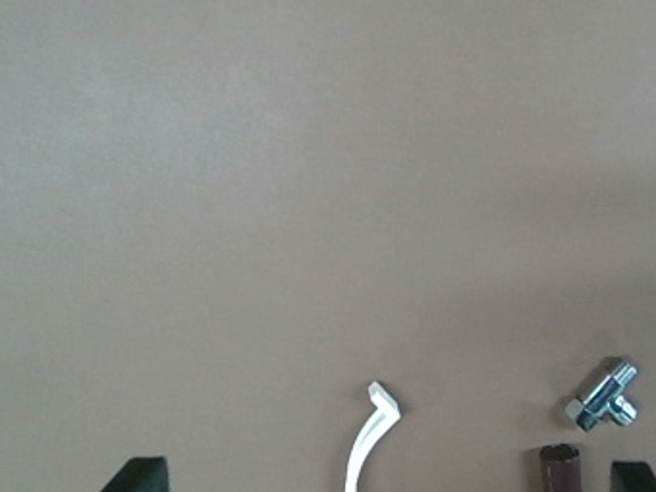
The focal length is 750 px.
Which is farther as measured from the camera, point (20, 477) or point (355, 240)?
point (20, 477)

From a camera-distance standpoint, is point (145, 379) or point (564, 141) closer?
point (564, 141)

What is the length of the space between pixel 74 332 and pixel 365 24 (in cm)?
30.5

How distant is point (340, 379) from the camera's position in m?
0.56

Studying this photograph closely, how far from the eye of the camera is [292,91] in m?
0.53

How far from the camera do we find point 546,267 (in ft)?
1.75

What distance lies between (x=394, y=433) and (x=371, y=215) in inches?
6.43

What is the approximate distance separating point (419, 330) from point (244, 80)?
8.63 inches

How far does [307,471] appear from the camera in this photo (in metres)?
0.57

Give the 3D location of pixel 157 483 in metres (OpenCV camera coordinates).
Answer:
(-0.033, 0.046, 0.153)

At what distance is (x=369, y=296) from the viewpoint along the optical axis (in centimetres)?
54.8

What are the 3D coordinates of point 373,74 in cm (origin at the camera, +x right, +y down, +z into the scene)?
(3.3, -12.2, 52.8)

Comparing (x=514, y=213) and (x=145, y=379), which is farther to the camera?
(x=145, y=379)

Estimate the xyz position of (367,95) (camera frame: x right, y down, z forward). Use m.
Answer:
(0.029, -0.107, 0.530)

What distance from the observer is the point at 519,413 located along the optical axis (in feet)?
1.80

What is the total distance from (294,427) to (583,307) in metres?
0.23

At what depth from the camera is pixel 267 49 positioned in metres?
0.53

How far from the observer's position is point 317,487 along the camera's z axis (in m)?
0.57

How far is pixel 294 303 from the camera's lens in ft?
1.82

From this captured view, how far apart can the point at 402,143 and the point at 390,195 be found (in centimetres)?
3.8

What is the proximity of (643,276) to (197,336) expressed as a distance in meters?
0.33
